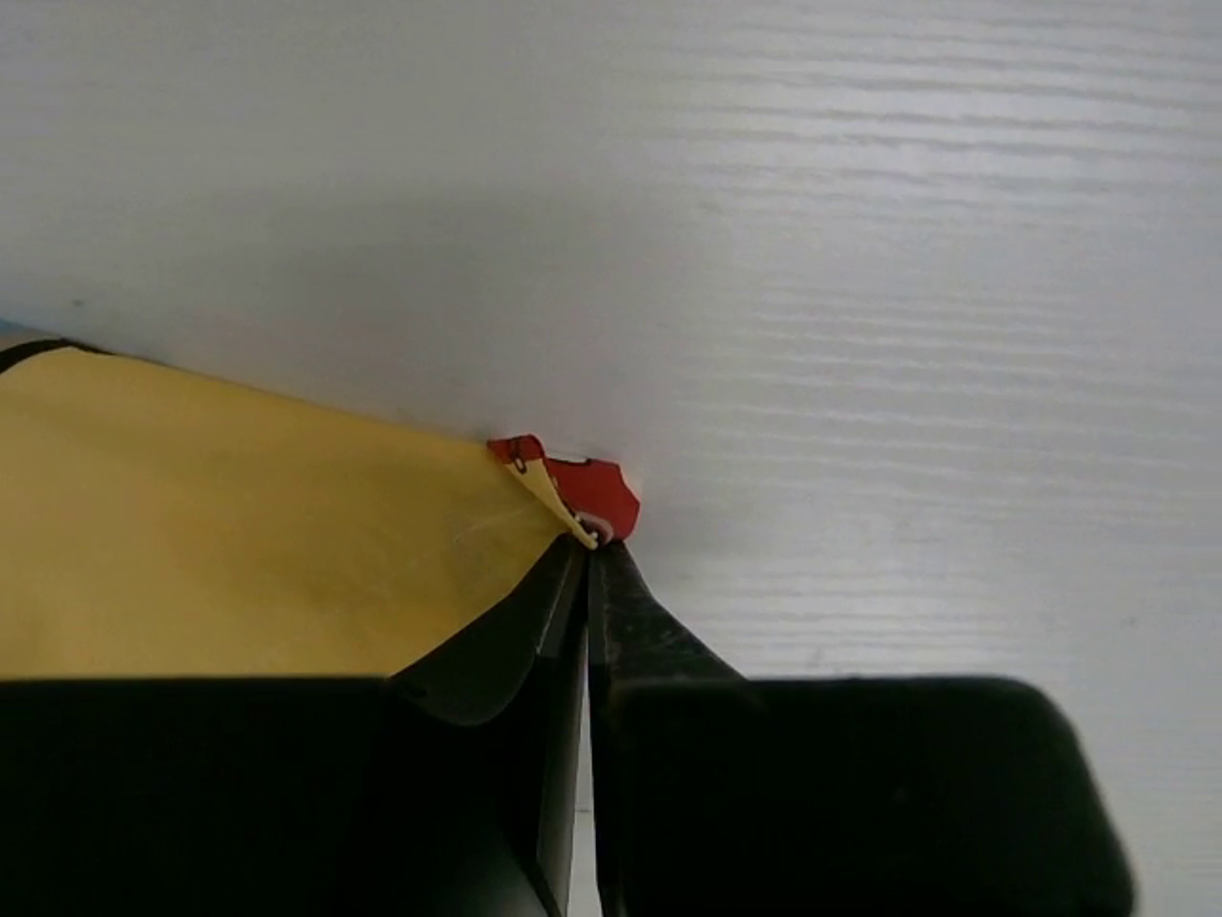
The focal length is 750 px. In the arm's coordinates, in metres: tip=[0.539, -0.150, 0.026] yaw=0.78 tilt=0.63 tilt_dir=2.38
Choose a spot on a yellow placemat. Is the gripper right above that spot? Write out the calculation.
Yellow placemat: pixel (230, 554)
Spot straight below the gripper: (586, 550)
Error right in the image ≈ -0.070 m
Error up in the image ≈ 0.002 m
Image right, in the arm's axes = (cos(yaw), sin(yaw)) = (cos(0.78), sin(0.78)) = (0.711, 0.703)
Image up, in the arm's axes = (-sin(yaw), cos(yaw)) = (-0.703, 0.711)
Move = error right * image right + error up * image up = -0.070 * (0.711, 0.703) + 0.002 * (-0.703, 0.711) = (-0.051, -0.048) m
Target = tip + move = (0.539, -0.150) + (-0.051, -0.048) = (0.488, -0.198) m
Length of the move = sqrt((-0.051)^2 + (-0.048)^2) = 0.070 m
Lined up (within 0.02 m)? 0.070 >= 0.02, so no
